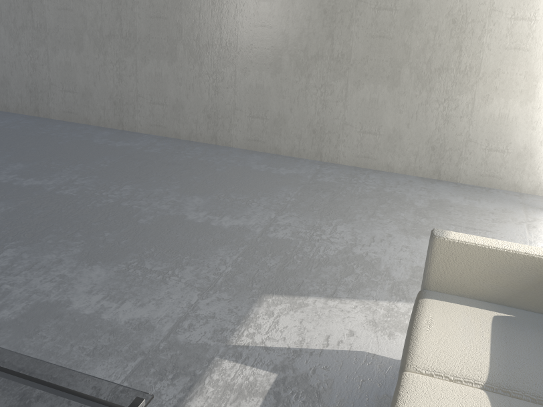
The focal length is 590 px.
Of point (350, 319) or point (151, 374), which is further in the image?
point (350, 319)

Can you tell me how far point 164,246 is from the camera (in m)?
3.40

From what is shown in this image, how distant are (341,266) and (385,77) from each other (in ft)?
6.85

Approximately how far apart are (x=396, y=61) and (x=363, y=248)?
1870 millimetres

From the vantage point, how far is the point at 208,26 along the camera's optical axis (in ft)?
16.8

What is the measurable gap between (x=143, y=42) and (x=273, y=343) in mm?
3686

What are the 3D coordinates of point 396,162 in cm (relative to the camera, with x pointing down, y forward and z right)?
(-35, 499, 104)

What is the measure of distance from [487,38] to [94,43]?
3.48 metres

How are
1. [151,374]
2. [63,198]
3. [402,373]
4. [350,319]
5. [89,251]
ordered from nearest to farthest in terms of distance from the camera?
1. [402,373]
2. [151,374]
3. [350,319]
4. [89,251]
5. [63,198]

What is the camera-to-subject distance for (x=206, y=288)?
299 cm

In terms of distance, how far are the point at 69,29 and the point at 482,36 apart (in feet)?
12.2

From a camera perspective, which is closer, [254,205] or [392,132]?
[254,205]

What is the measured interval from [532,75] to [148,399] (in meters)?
3.80

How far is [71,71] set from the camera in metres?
5.73

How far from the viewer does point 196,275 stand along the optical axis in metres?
3.11

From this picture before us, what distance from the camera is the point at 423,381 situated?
182 centimetres

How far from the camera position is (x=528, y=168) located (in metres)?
4.67

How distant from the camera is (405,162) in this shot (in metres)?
4.97

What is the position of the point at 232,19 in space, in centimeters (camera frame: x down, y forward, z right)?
(-159, 504, -34)

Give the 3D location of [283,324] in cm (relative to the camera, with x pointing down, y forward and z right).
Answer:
(55, 273, 6)

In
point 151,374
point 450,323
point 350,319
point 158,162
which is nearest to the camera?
point 450,323

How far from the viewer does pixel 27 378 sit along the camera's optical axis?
6.44 ft

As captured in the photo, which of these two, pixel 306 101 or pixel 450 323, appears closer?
pixel 450 323
